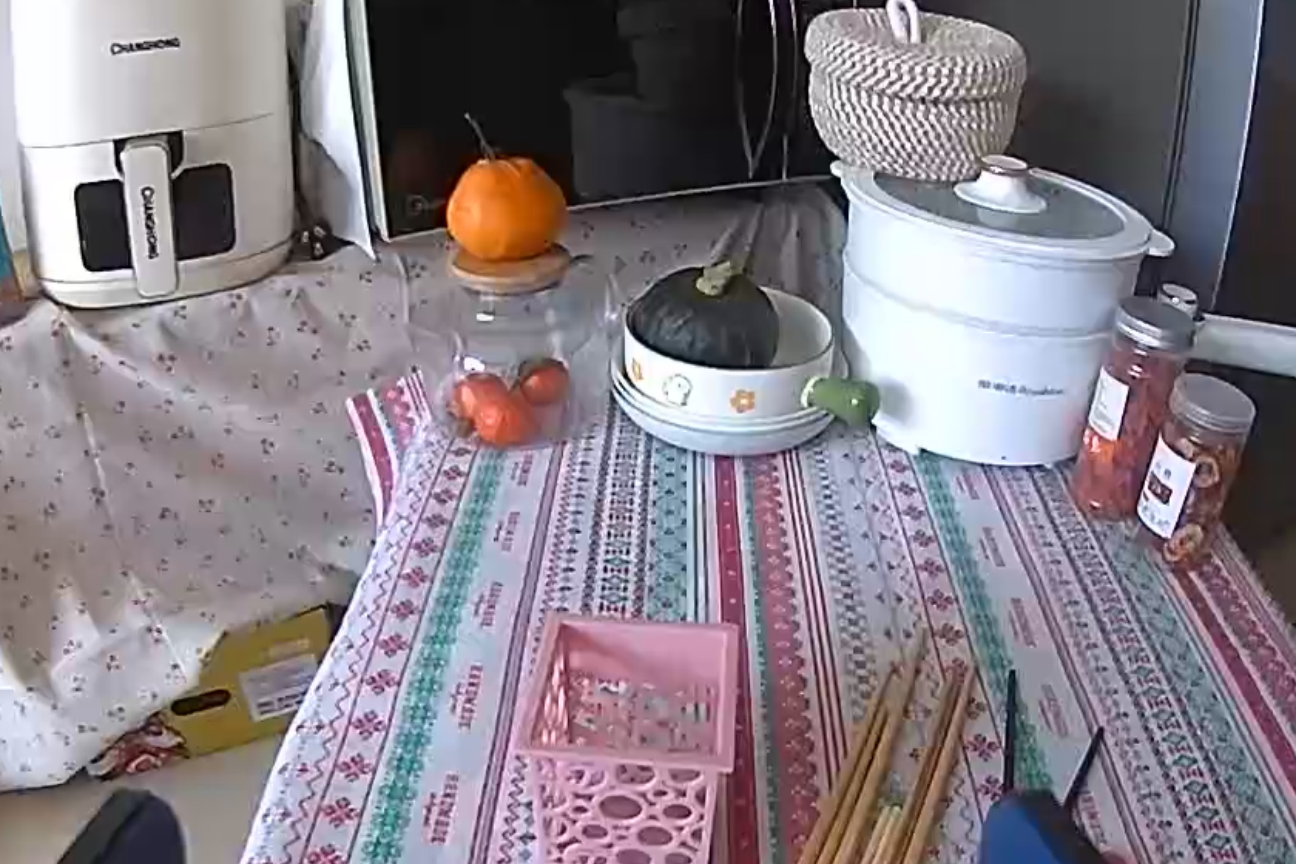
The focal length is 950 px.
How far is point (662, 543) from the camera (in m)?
0.578
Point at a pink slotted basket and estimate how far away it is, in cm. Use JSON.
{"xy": [631, 707], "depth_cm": 39.6}
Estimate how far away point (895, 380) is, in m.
0.630
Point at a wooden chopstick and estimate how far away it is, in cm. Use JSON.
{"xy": [940, 756], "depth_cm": 42.9}
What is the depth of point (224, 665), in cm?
79.4
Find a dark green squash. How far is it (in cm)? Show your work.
Location: (708, 317)
Edges: (628, 314), (778, 314)
Size in pixels = 778 − 628 = 150 px
Actual size ≈ 10.4 cm
Distance from the camera = focal length × actual size / size in pixels = 950 × 10.4 / 150 = 65.9 cm
